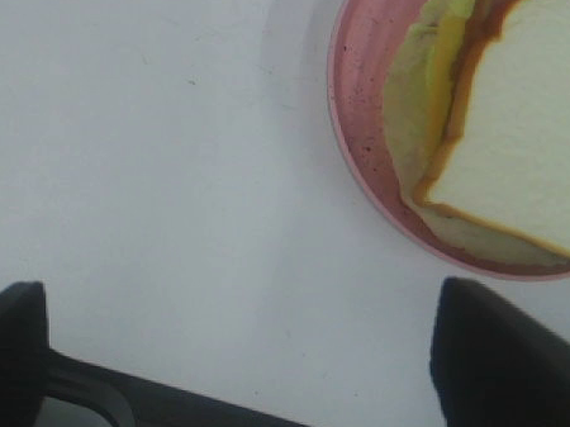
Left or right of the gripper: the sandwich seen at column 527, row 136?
Right, no doubt.

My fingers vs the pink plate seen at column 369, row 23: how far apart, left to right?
Should be 79 mm right.

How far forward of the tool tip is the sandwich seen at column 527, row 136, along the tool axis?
199 mm.

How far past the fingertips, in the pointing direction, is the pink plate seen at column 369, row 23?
It's 269 mm.

